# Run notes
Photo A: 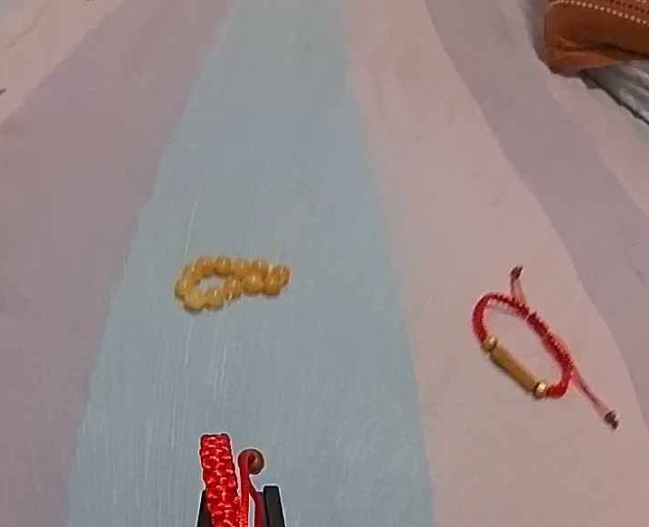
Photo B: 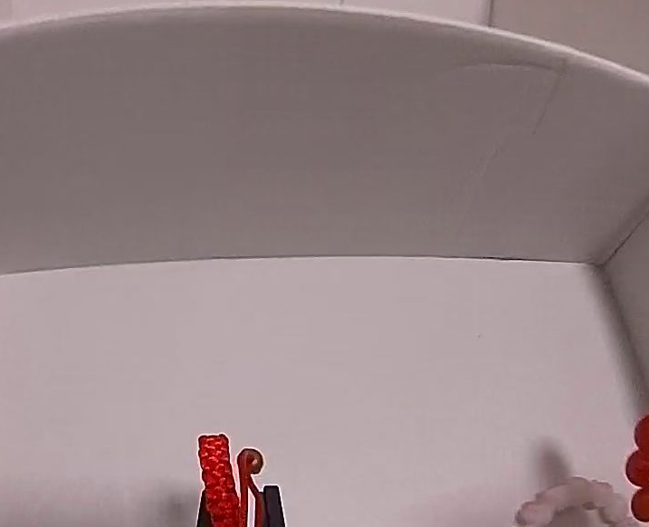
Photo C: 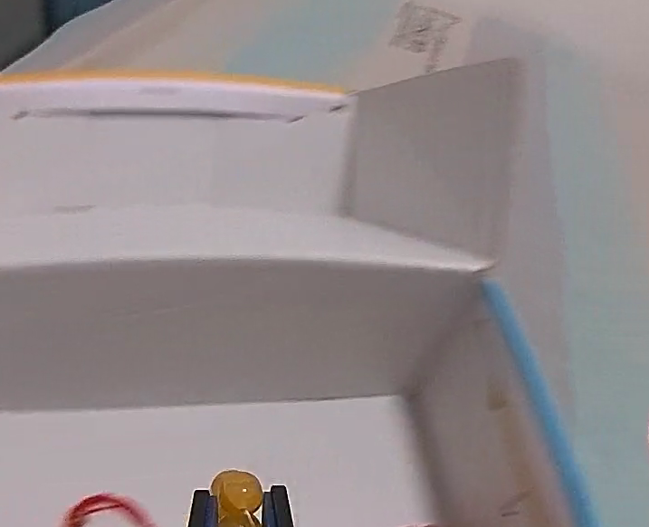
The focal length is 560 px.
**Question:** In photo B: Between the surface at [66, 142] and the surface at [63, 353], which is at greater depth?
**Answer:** the surface at [63, 353]

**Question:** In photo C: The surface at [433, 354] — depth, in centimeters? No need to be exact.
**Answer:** around 34 cm

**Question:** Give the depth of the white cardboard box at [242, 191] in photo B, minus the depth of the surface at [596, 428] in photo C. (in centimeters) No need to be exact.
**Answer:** -18 cm

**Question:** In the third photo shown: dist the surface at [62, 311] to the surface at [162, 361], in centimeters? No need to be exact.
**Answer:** around 6 cm

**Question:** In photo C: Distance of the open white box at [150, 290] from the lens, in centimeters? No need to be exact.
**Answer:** around 25 cm

